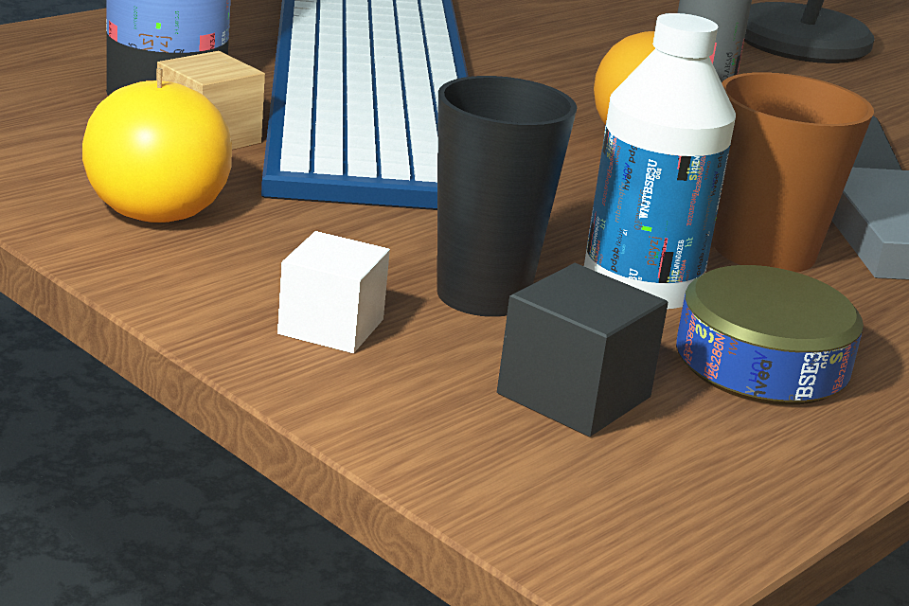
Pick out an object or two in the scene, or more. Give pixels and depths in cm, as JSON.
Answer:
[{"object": "bottle", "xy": [663, 164], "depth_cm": 78.5}, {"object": "can", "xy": [769, 334], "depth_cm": 73.0}]

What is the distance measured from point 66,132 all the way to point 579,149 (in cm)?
31.6

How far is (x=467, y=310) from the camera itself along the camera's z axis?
0.794 meters

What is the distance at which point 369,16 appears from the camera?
3.849ft

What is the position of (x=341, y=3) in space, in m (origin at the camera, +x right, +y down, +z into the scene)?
(-0.084, -0.222, 1.185)

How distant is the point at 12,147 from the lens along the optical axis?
92.2 centimetres

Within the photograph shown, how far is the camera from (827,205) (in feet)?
2.824

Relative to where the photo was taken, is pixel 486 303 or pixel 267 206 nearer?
pixel 486 303

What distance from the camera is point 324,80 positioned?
40.49 inches

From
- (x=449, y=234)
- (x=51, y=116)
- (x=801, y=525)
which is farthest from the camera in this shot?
(x=51, y=116)

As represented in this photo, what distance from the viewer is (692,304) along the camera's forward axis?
29.78 inches

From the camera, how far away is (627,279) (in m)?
0.816

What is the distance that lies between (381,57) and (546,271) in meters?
0.295

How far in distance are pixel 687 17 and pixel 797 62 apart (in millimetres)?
462

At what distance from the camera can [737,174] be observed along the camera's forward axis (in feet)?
2.817

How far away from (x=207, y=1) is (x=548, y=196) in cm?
31.0

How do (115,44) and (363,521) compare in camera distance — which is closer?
(363,521)

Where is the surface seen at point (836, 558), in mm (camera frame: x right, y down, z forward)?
(156, 104, 651)
